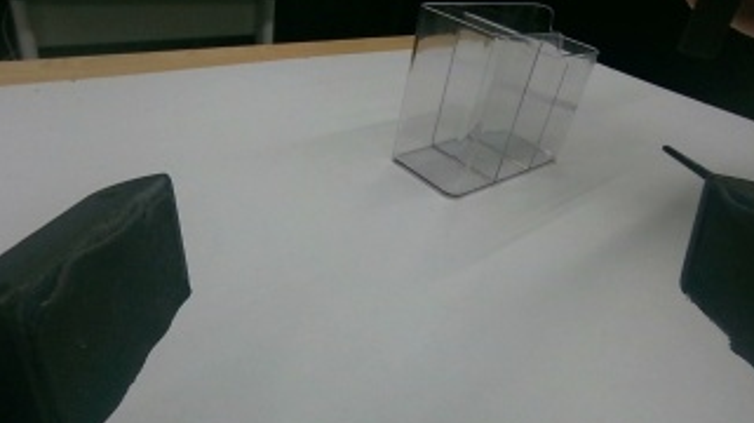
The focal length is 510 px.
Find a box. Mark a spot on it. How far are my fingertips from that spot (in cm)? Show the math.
Where the fingertips would meet: at (422, 189), depth ≈ 10.8 cm
Box: at (489, 99), depth ≈ 29.4 cm
Forward = object depth - fingertip depth = 29.4 - 10.8 = 18.6 cm
Right of the fingertips ≈ 4.7 cm
Down from the fingertips ≈ -6.0 cm
Distance = √(forward² + right² + down²) = √(18.6² + 4.7² + (-6.0)²) = 20.1 cm
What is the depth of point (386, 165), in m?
0.34
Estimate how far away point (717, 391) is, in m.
0.22
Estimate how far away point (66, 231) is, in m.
0.06
